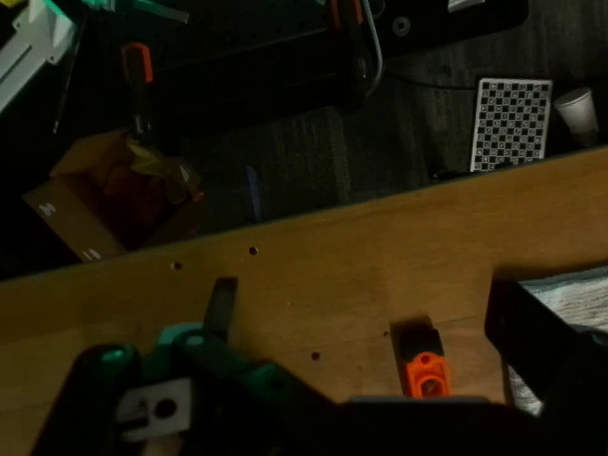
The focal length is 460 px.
Relative to the camera, point <506, 38> is deeper than point <30, 334> by 0.86 metres.
Judging by eye, point <213, 211> is 1.40 metres from the camera.
The scene depth at point <196, 165> is 1.38 metres.
